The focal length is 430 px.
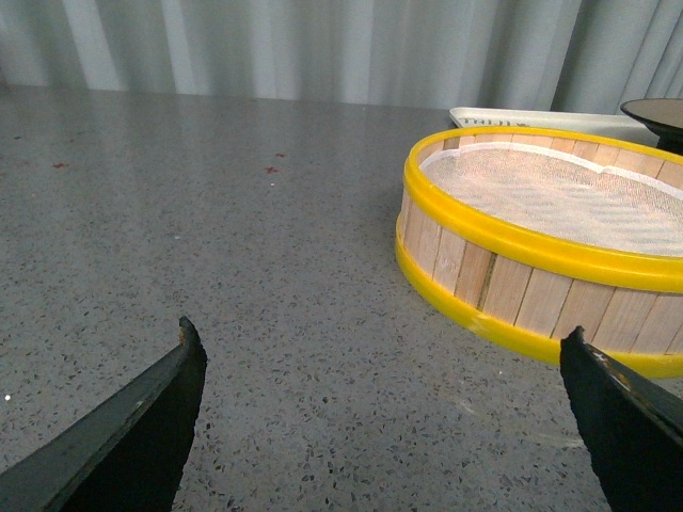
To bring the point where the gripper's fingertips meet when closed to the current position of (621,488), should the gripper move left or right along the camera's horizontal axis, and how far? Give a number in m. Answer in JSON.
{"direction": "right", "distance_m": 0.045}

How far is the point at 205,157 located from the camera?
46.3 centimetres

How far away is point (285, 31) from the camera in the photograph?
675 millimetres

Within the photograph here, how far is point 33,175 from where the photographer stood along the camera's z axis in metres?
0.400

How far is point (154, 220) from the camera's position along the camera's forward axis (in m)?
0.334

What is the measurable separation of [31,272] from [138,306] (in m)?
0.085

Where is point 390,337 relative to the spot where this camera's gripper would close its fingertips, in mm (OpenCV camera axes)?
(18, 19, 129)

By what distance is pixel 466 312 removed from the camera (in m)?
0.235

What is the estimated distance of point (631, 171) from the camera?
0.344 metres

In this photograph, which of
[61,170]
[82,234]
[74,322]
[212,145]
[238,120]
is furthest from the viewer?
[238,120]

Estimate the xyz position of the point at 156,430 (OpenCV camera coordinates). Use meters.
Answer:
(-0.034, 0.030, 0.077)

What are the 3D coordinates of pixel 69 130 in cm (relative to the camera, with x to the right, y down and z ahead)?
(-34.0, -16.5, 52.9)

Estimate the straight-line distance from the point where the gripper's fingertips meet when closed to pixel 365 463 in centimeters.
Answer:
8.8

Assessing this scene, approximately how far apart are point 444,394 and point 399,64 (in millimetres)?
639

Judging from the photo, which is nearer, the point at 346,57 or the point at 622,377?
the point at 622,377

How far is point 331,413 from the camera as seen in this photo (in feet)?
0.614

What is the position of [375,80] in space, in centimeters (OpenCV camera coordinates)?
(5.7, -30.3, 70.7)

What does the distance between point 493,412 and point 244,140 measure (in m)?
0.439

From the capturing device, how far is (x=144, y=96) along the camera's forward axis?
0.710m

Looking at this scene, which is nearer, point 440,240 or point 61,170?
point 440,240

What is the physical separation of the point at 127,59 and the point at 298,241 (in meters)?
0.613

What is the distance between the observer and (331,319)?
24.1 centimetres

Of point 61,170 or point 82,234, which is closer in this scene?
point 82,234

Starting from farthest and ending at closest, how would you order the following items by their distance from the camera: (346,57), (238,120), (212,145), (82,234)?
1. (346,57)
2. (238,120)
3. (212,145)
4. (82,234)

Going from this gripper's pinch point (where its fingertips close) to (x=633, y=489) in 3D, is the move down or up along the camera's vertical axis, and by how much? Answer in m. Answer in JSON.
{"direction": "down", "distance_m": 0.021}

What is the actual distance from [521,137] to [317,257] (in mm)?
212

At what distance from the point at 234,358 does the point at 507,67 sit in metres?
0.685
